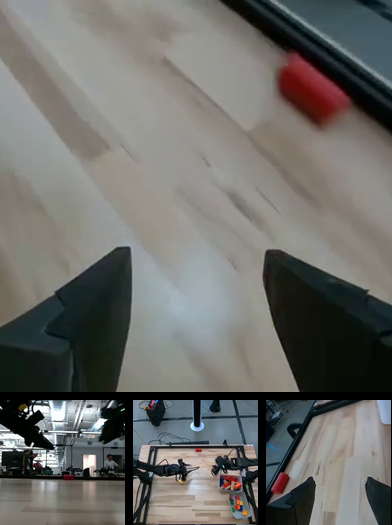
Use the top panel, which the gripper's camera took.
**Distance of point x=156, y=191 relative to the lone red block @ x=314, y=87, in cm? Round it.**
I'd say 16cm.

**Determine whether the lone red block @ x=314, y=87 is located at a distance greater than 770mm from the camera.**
No

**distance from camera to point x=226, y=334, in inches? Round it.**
Maybe 10in.

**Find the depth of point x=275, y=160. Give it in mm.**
The depth is 324mm.

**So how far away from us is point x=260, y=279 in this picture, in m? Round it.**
Close to 0.28m.

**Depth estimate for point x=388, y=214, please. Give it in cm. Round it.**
Approximately 30cm.

